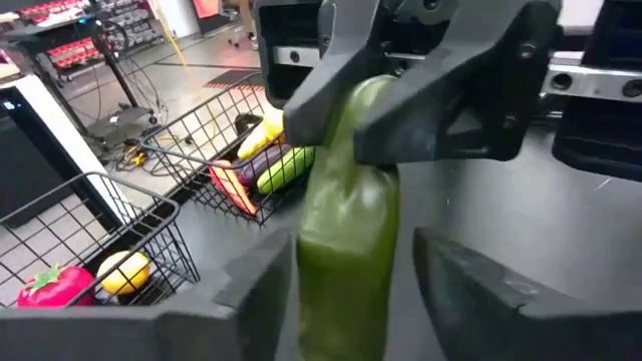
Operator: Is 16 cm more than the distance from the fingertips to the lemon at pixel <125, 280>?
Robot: Nope
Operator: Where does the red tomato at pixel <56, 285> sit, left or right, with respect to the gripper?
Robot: Left
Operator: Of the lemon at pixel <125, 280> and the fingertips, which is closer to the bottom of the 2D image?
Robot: The lemon at pixel <125, 280>
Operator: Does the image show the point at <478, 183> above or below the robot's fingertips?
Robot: Above
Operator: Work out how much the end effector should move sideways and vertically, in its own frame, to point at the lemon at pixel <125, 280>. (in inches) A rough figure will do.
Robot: Left 10 in, then down 7 in
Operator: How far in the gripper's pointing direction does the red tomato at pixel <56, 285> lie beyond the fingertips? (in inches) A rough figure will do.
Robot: 8 in
